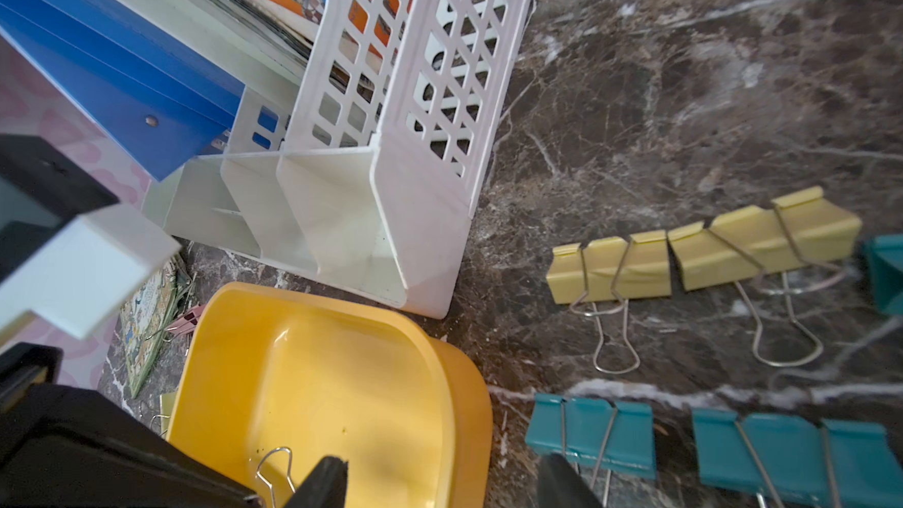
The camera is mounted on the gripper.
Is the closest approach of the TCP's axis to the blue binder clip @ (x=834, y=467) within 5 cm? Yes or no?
no
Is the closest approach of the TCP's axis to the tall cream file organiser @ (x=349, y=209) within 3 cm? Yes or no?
no
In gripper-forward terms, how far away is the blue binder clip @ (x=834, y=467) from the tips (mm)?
around 12 mm
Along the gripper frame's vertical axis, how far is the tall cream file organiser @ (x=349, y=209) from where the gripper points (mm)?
20 mm up
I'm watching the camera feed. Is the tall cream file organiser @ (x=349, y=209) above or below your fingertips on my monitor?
above
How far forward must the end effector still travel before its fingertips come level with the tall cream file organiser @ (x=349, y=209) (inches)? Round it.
around 7 in
